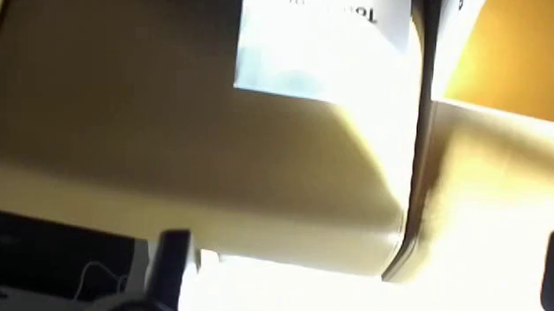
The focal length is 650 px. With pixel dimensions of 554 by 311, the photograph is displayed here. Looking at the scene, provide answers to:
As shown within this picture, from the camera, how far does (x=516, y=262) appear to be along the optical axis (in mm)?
847

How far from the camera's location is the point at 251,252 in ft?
2.822

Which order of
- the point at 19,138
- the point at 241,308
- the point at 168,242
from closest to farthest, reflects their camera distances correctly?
the point at 168,242 → the point at 19,138 → the point at 241,308

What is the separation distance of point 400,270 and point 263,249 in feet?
0.606

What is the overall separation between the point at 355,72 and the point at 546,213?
31.2 cm

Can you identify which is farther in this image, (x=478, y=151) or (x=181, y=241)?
(x=478, y=151)

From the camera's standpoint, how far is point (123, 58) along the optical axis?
33.49 inches

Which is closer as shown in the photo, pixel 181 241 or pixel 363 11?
pixel 181 241

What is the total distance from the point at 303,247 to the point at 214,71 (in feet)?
0.847

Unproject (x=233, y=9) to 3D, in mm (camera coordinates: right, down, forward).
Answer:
(-60, -199, 892)

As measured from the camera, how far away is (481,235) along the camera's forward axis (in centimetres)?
84.2

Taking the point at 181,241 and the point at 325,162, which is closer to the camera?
the point at 181,241

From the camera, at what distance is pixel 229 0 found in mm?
897

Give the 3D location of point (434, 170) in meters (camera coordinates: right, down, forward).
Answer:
(0.207, 0.021, 0.865)

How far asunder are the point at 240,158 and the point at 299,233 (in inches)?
4.76

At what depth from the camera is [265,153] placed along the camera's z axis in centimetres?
82.3

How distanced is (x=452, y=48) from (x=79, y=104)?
47.5 centimetres

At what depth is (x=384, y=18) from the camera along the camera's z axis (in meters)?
0.875

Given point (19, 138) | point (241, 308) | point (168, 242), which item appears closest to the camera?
point (168, 242)

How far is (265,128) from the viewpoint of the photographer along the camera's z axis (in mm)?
835

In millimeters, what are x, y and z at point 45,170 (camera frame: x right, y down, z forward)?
(-286, 19, 788)

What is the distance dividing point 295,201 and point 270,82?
5.99 inches

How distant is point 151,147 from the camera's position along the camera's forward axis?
0.807m
